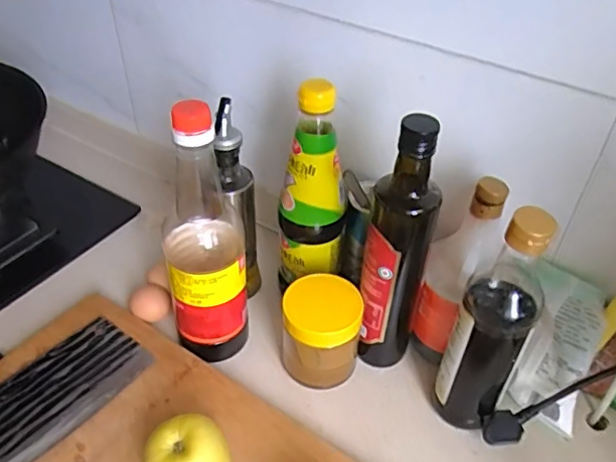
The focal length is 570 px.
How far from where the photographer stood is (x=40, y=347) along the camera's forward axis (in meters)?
0.594

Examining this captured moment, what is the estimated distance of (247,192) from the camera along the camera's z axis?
0.594m

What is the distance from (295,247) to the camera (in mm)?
613

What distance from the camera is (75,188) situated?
836 millimetres

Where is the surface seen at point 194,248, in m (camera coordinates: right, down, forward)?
(-0.114, 0.017, 0.576)

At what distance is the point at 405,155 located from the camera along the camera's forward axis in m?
0.467

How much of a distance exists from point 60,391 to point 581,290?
507mm

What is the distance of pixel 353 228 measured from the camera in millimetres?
618

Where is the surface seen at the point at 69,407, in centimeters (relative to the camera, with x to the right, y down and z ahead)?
(-22.3, 16.5, 53.8)

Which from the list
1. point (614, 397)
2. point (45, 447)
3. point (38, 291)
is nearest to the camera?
point (45, 447)

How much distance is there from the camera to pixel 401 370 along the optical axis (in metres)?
0.605

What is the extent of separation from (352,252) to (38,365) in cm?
34.1

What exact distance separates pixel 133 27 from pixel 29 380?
1.549ft

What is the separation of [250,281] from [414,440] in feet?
0.844

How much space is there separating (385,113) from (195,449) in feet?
1.173

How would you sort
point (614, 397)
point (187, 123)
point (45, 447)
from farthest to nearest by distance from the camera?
1. point (614, 397)
2. point (45, 447)
3. point (187, 123)

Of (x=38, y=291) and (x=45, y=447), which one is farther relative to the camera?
(x=38, y=291)

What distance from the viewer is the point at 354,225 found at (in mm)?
617

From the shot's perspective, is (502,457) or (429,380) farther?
(429,380)

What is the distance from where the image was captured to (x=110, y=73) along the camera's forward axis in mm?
867

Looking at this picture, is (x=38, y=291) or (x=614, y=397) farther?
(x=38, y=291)

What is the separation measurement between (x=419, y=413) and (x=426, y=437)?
2.5 centimetres

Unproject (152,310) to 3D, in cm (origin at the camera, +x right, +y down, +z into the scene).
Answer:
(-17.6, 9.0, 64.6)
